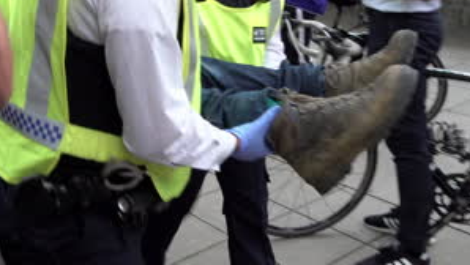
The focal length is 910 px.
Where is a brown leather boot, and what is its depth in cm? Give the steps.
Location: (338, 125)
Edge pixels: (283, 156), (417, 79)
Size in pixels = sqrt((417 - 283)^2 + (156 - 79)^2) = 155 px
Physical size ≈ 34.1 cm
Depth = focal length * physical size / size in pixels = 910 * 34.1 / 155 = 200.2 cm
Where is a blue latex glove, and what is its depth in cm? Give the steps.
Location: (254, 136)
Edge pixels: (240, 160), (275, 106)
Size in pixels = sqrt((275 - 240)^2 + (160 - 106)^2) = 64 px
Physical size ≈ 13.9 cm
Depth = focal length * physical size / size in pixels = 910 * 13.9 / 64 = 197.6 cm
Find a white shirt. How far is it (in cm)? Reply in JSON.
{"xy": [141, 35], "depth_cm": 175.0}
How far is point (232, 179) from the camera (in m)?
2.50
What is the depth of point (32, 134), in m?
1.92
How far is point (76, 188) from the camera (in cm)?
188.2
